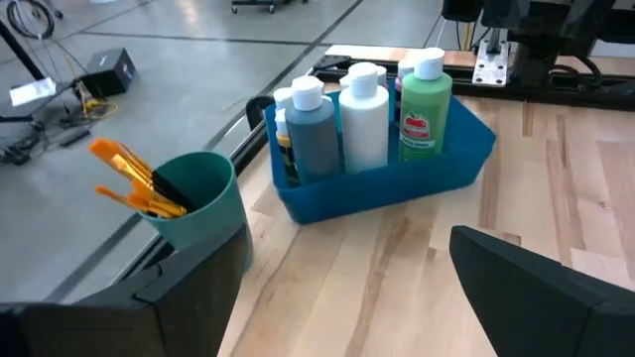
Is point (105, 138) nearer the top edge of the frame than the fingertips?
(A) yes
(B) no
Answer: (A)
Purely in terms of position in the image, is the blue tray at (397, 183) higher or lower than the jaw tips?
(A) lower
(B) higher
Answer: (B)
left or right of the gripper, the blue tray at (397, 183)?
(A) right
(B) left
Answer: (A)
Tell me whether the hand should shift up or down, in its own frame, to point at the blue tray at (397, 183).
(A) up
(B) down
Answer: (B)
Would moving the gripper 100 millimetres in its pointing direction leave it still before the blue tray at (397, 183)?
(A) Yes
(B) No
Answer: (A)
